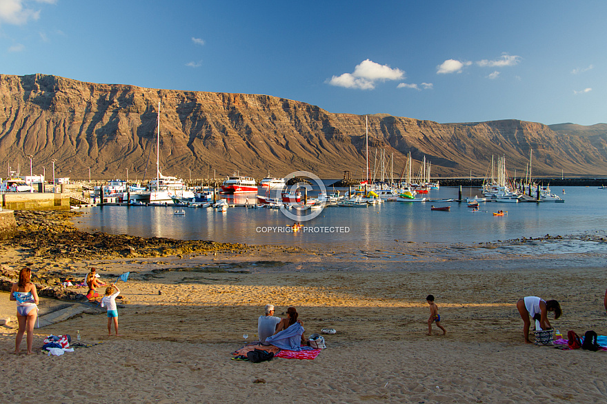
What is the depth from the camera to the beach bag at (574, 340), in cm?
778.1
